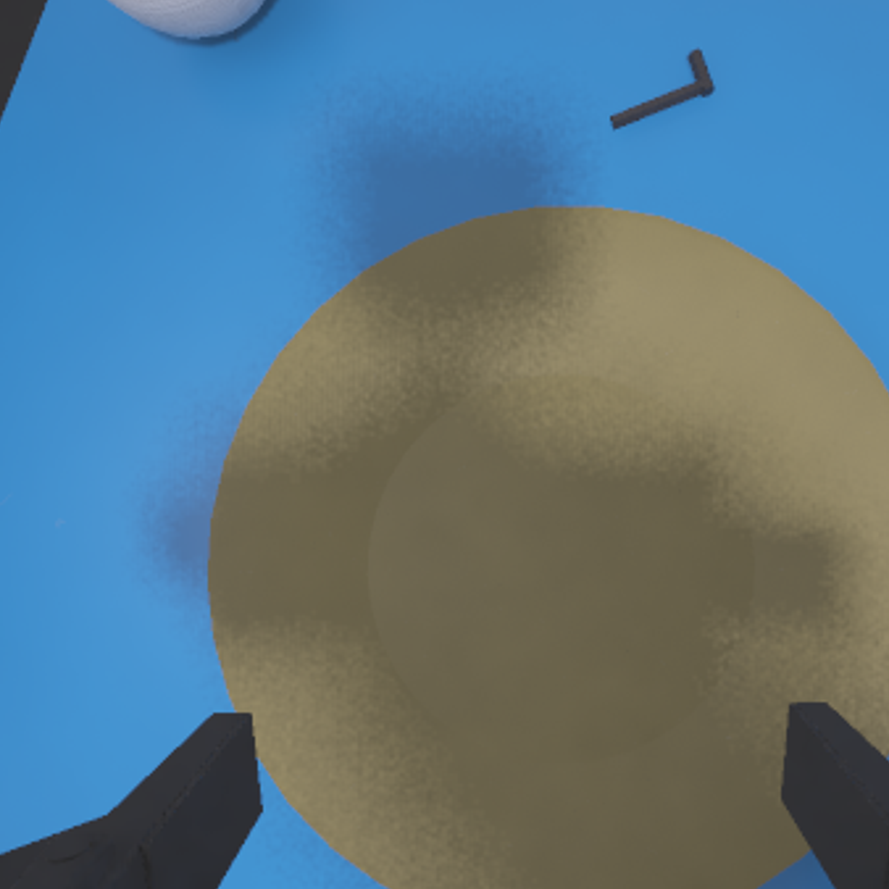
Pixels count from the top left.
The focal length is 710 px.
Q1. Measure how far the hex key at [674, 96] is from the gripper's fingertips. [meters] Format: JSON
A1. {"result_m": 0.214}

Q2. Teleop question: on the wrist feed, do I drive up or down to aim at the point at [624, 456]? Format: JSON
A2. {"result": "up"}

Q3. can u tell if the plate at [566, 566] is left or right of gripper
Format: JSON
A3. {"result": "right"}

Q4. Quick check: fingertips to the plate at [566, 566], along the approach axis, how far in meters? Format: JSON
A4. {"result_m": 0.111}

Q5. From fingertips to the point at [514, 3], what's the distance in meters? Format: JSON
A5. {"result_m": 0.249}

Q6. Tell me whether the point at [624, 456] is left or right of the end effector. Format: JSON
A6. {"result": "right"}

Q7. sideways and vertical correction to aim the gripper at the point at [408, 117] in meters? Format: JSON Positive means right and up.
A7. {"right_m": -0.038, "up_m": 0.148}

Q8. what's the forward distance to the point at [624, 456] from the fingertips along the tool axis
[meters] Format: JSON
A8. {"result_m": 0.118}

